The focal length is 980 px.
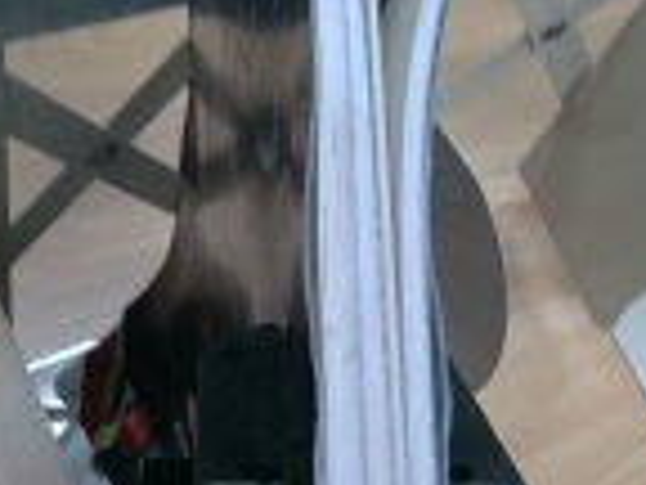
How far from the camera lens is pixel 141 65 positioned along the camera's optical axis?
0.408 metres

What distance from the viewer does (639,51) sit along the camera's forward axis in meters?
0.330

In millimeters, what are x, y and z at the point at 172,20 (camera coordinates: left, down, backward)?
(65, -94, -424)

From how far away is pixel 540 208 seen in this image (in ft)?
1.319

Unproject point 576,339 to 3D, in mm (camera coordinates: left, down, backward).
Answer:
(-99, 39, -395)

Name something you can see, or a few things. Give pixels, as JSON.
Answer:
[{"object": "dark cover", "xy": [244, 150]}]

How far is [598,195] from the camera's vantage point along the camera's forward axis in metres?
0.366

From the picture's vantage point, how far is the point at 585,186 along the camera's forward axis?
0.370 m

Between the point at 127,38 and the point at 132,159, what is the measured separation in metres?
0.165

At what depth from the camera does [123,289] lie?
13.90 inches

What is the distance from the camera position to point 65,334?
338mm

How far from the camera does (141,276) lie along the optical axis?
0.357 m
